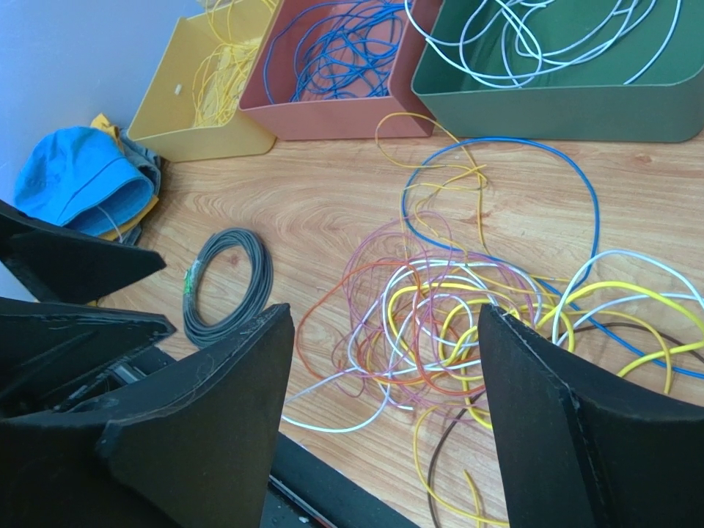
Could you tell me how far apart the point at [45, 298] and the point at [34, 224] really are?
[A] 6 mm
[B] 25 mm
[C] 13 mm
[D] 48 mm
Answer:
D
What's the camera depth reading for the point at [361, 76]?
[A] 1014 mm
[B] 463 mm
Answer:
B
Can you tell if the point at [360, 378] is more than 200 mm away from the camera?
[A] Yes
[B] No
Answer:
A
